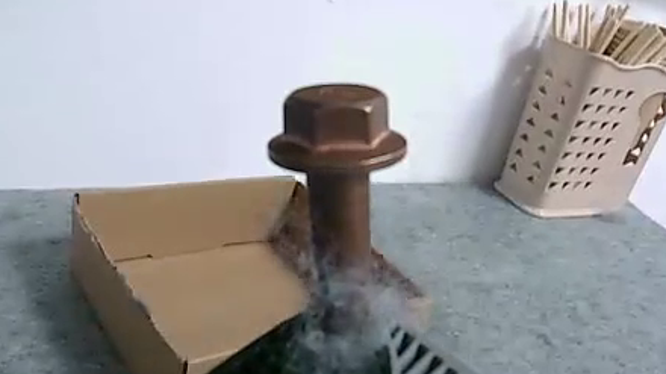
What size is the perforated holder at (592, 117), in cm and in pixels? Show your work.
Physical size ≈ 16.1 cm
Edge pixels: (563, 215), (616, 62)
Apparent size = sqrt((616 - 563)^2 + (215 - 62)^2) = 162 px
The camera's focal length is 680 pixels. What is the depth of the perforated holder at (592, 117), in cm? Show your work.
Depth = focal length * physical size / apparent size = 680 * 16.1 / 162 = 67.6 cm
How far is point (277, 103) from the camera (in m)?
0.553
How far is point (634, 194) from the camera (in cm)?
90.3
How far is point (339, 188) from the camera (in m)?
0.114
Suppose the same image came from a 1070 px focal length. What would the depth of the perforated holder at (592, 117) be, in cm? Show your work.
Depth = focal length * physical size / apparent size = 1070 * 16.1 / 162 = 106.3 cm
